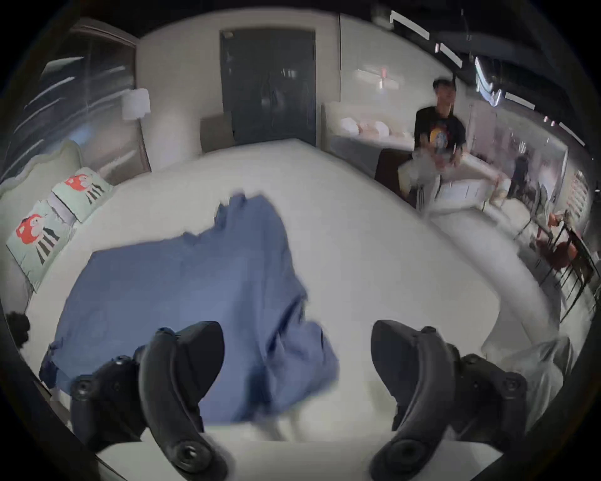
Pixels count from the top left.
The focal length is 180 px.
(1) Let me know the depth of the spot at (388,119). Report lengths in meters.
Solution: 2.499
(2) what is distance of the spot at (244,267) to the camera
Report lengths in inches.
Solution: 10.5
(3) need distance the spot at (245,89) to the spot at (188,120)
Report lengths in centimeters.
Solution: 94.9
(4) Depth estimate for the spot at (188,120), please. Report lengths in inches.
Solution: 73.5
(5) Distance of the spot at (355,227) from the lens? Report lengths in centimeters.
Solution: 35.6
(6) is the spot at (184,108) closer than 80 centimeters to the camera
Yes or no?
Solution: No.
